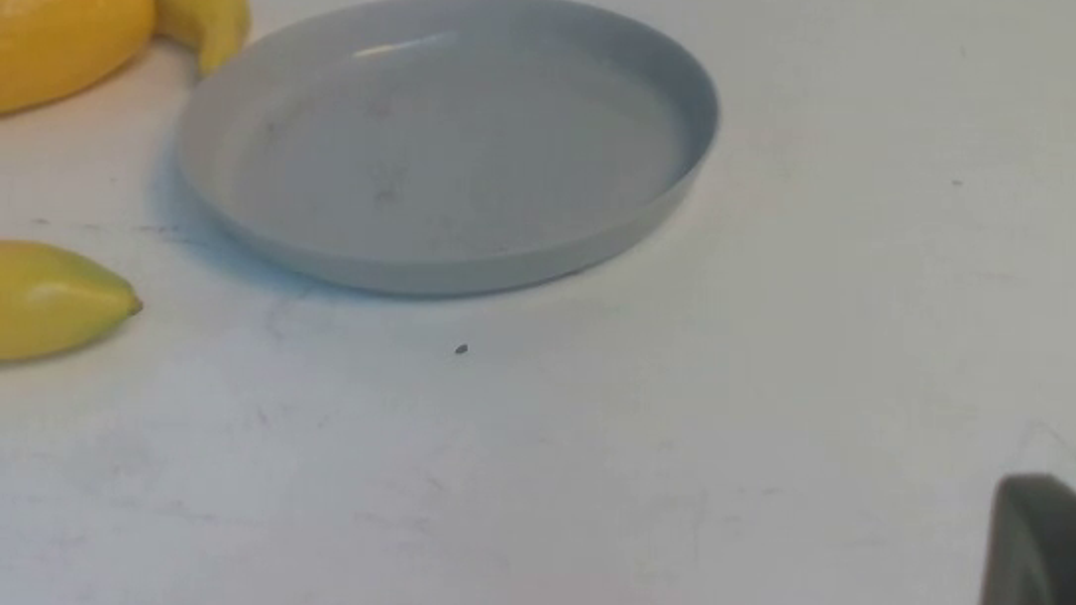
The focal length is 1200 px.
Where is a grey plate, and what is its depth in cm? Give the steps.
Position in the image: (444, 143)
Endpoints: (173, 144), (710, 144)
Apparent size = 710 - 173 = 537 px
Actual size ≈ 19.2 cm
Depth = focal length · actual size / apparent size = 1200 · 19.2 / 537 = 42.9 cm
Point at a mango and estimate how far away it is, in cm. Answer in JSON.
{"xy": [60, 20], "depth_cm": 46.0}
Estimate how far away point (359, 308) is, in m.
0.387
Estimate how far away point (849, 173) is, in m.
0.454
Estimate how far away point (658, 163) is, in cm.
45.0
